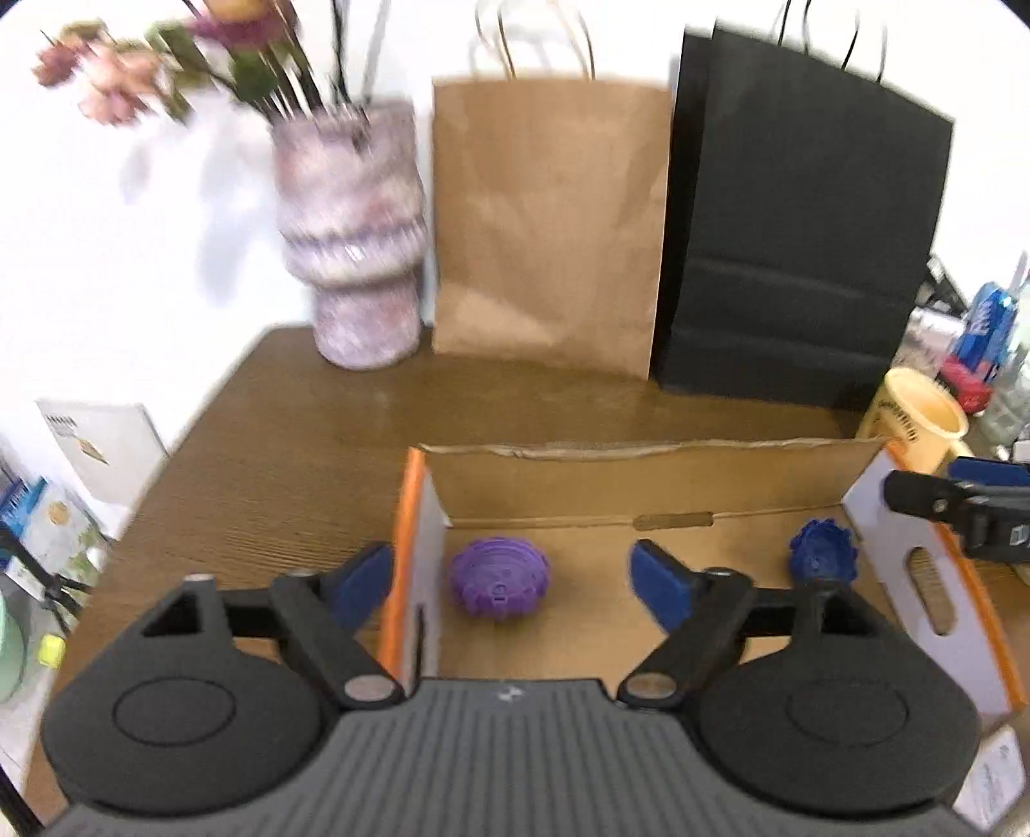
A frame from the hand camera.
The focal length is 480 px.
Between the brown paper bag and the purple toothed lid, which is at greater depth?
The brown paper bag.
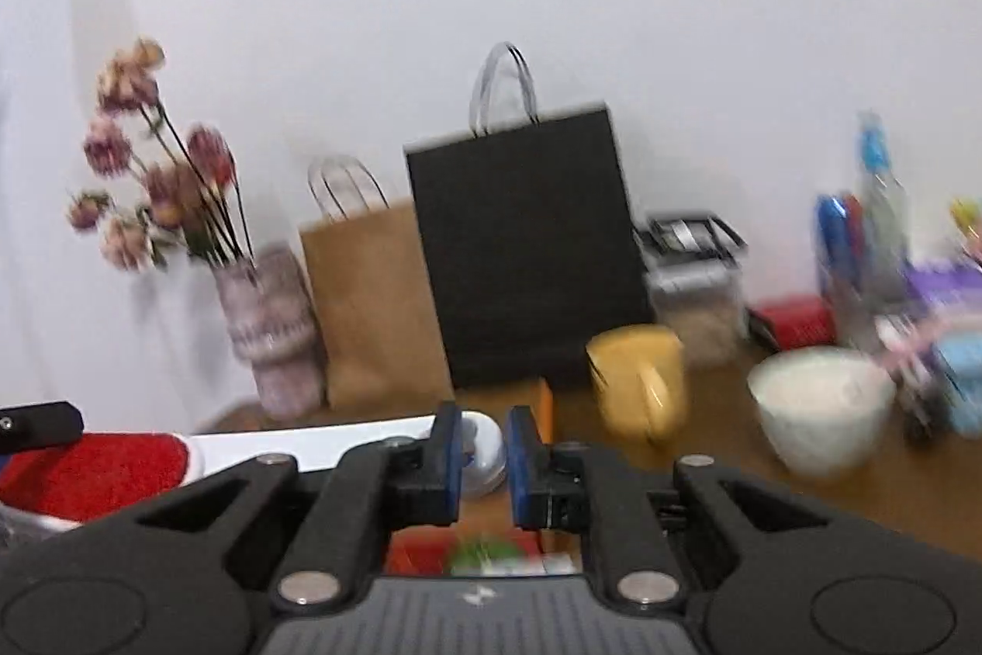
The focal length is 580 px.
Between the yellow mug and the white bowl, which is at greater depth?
The yellow mug.
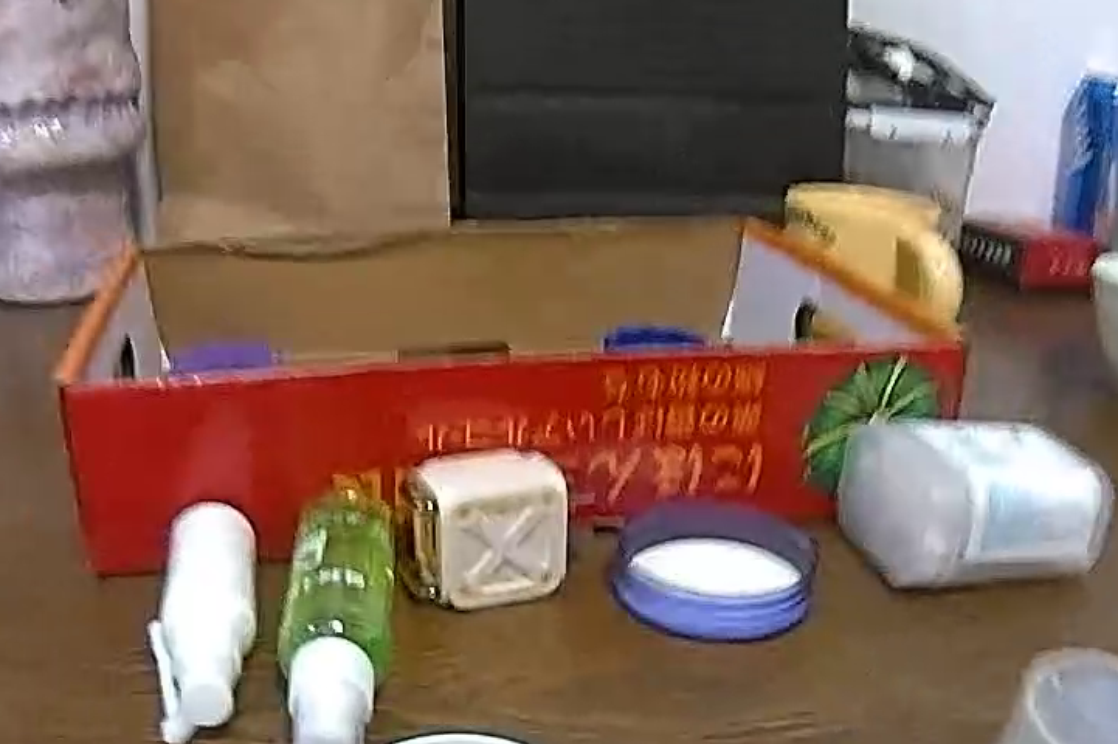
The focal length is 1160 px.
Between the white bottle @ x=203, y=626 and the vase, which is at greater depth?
The vase.
